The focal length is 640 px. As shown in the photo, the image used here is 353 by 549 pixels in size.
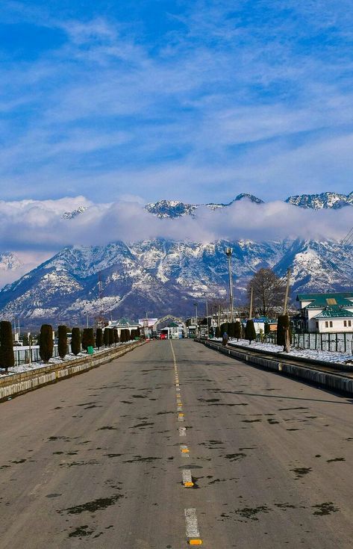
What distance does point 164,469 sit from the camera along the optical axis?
9953mm

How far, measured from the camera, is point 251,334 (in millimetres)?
79875

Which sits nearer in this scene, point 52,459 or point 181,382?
point 52,459

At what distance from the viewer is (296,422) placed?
1470cm

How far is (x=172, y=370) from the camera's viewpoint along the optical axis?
123ft

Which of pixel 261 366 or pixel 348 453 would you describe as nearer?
pixel 348 453

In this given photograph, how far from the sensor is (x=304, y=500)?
25.6 feet

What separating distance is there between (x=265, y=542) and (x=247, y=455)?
4.60 m

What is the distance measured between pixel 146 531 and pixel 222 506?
1.25 metres

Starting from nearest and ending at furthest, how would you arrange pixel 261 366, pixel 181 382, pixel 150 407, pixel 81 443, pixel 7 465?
1. pixel 7 465
2. pixel 81 443
3. pixel 150 407
4. pixel 181 382
5. pixel 261 366

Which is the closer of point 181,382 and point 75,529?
point 75,529

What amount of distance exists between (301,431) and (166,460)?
3836 mm

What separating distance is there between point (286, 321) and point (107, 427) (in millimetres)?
41088

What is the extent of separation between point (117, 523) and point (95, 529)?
1.02 ft

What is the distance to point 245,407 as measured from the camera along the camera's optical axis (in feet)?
59.1

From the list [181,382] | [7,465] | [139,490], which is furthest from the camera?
[181,382]

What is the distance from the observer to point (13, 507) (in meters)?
7.88

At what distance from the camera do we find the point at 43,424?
15.7m

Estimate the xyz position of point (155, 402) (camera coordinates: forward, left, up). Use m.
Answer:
(20.14, 0.66, -4.00)

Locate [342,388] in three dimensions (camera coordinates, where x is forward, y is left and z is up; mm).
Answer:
(22125, -5735, -3909)

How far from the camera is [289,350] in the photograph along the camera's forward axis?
52719 mm

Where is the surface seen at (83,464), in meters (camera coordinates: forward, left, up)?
(10.46, 1.52, -3.10)

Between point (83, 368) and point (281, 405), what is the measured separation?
26110 mm
